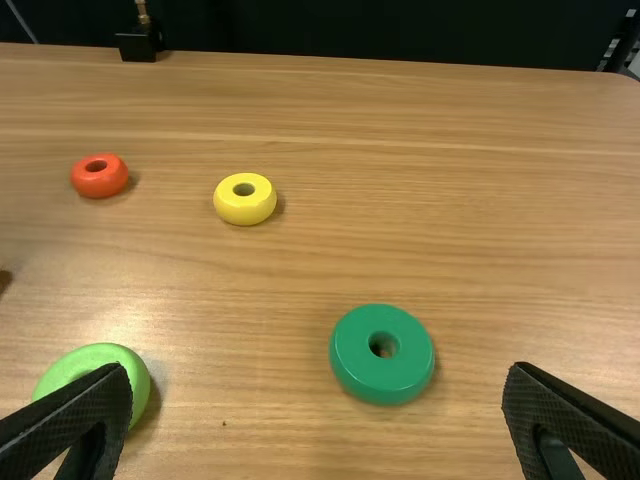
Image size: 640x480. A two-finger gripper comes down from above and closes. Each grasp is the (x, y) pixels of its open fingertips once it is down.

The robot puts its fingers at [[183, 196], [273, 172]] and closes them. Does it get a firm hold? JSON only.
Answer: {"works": false, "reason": "slips"}

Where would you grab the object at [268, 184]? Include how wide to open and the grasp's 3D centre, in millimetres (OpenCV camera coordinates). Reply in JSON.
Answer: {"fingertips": [[202, 209], [289, 201]], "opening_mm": 69, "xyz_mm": [-53, -29, 310]}

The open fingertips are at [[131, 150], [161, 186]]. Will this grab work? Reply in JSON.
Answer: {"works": false, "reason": "misses"}

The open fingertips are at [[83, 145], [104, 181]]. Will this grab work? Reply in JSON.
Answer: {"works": false, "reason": "finger_hits_object"}

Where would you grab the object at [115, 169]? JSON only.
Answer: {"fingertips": [[60, 194], [141, 170]]}

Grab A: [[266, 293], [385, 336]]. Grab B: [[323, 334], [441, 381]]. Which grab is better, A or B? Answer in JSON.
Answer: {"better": "B", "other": "finger_hits_object"}

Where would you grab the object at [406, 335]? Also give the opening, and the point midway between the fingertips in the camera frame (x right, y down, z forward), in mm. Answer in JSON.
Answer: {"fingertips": [[314, 336], [448, 386]], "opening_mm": 78, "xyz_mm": [37, 67, 220]}

